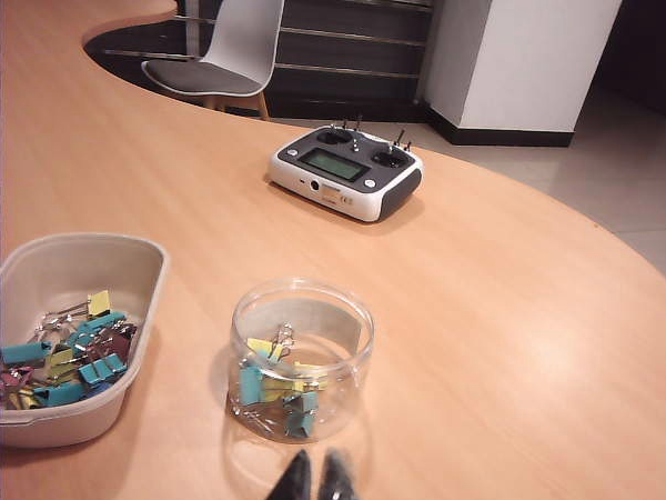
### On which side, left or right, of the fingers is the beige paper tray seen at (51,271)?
Left.

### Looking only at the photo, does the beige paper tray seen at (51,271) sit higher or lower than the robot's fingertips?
Higher.

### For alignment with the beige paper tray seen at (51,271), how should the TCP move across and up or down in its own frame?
Left: 24.3 cm and down: 13.4 cm.

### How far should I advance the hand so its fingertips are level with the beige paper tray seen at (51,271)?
Roughly 27.5 cm.

